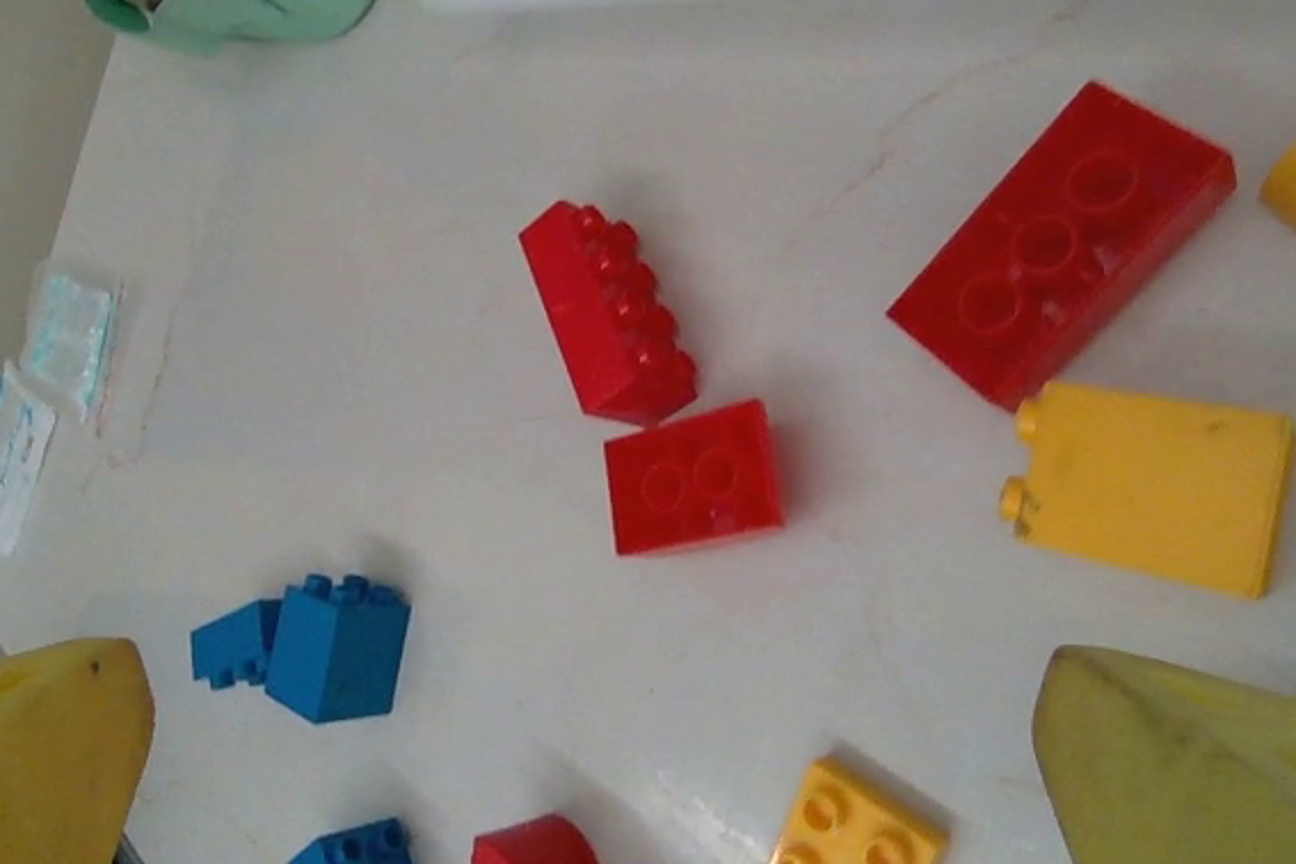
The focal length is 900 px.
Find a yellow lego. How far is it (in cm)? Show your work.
Location: (1166, 490)
Edges: (1129, 569), (1163, 398)
Apparent span = √((1163 - 1129)² + (569 - 398)²) = 174 px
Actual span ≈ 3.1 cm
Depth = focal length × actual span / apparent span = 900 × 3.1 / 174 = 16.0 cm
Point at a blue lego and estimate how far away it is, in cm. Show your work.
Location: (339, 634)
Edges: (324, 721), (351, 577)
Apparent span = √((351 - 324)² + (721 - 577)²) = 147 px
Actual span ≈ 4.7 cm
Depth = focal length × actual span / apparent span = 900 × 4.7 / 147 = 28.8 cm
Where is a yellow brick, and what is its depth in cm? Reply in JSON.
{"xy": [1288, 193], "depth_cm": 17.1}
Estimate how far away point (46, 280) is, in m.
0.559
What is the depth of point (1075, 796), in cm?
8.8
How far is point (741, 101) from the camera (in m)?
0.266
